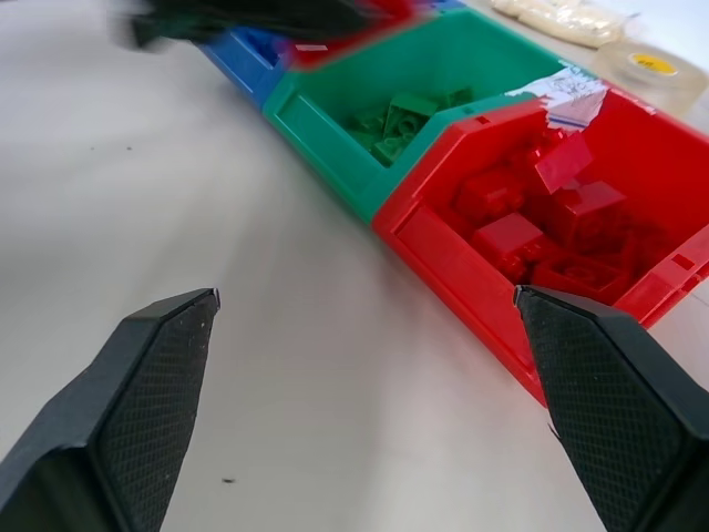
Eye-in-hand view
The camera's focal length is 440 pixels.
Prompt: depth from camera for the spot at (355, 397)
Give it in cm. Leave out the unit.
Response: 19.3

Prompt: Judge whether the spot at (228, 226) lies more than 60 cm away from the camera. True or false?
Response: false

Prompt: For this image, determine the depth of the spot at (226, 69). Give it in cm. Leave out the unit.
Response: 31.2

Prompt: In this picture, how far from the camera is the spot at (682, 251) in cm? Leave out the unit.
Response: 18.1

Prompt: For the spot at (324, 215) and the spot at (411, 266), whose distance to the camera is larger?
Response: spot at (324, 215)

